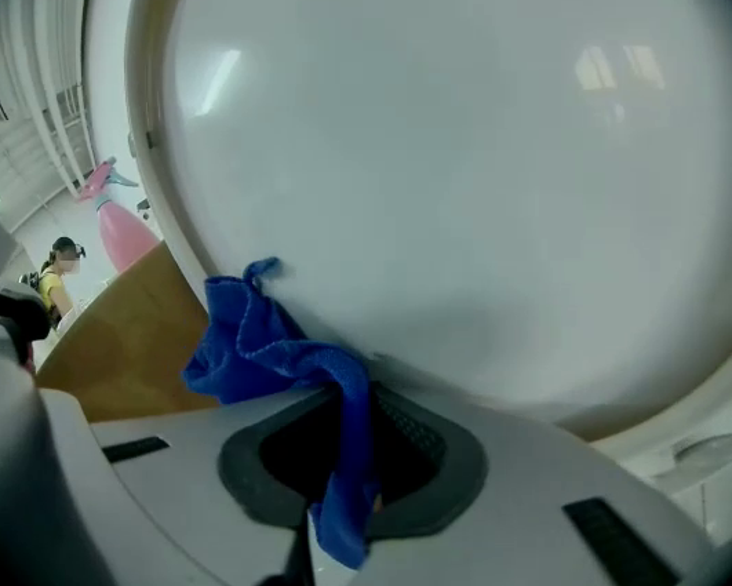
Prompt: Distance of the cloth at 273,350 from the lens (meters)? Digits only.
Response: 0.108

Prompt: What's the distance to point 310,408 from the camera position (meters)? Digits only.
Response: 0.076

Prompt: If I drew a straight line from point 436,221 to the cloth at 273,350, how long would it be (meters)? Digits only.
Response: 0.105

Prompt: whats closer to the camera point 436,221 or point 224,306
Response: point 436,221

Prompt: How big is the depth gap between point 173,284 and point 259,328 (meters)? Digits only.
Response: 0.053

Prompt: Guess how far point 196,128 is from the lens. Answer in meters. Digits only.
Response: 0.068

